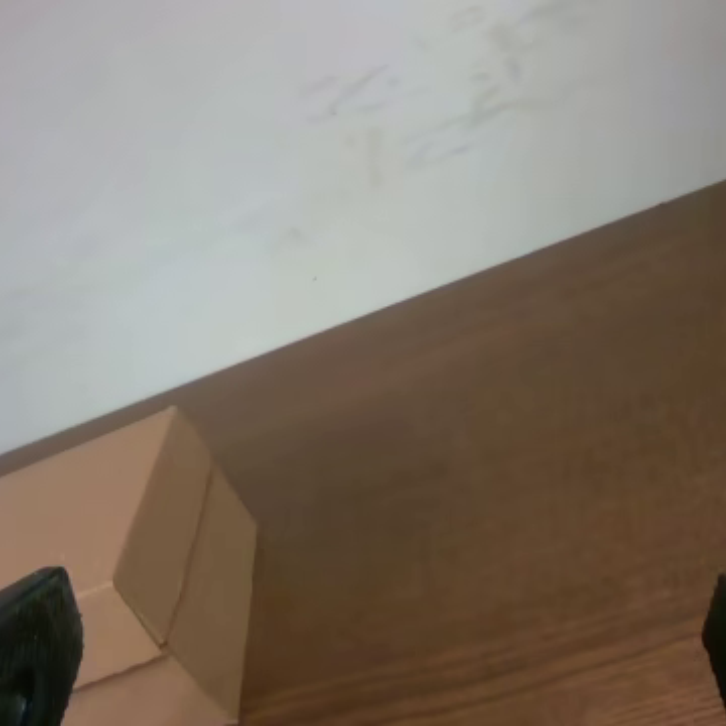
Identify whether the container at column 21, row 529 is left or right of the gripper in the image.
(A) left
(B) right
A
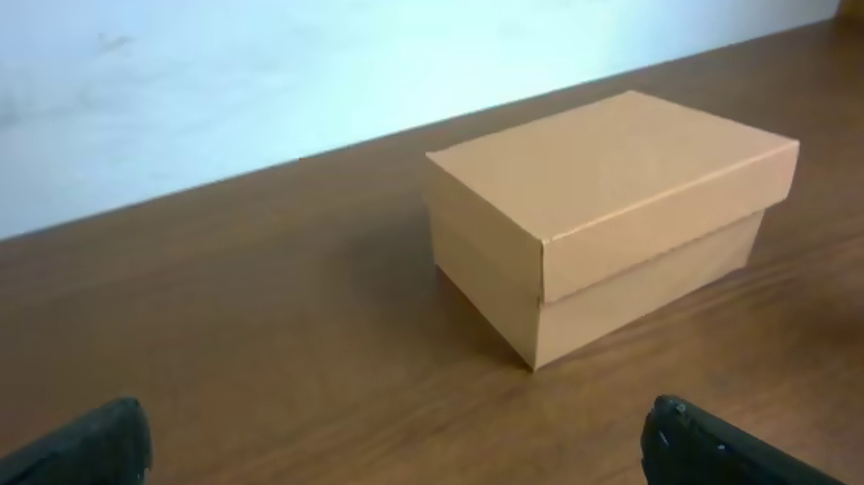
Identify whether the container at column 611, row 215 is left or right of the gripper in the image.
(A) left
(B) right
B
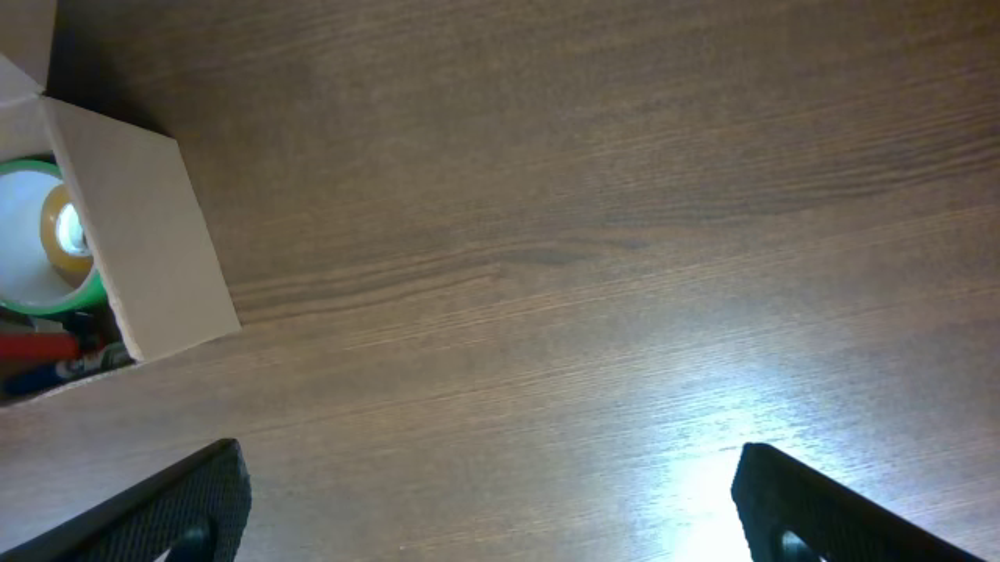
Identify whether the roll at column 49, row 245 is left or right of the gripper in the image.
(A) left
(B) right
A
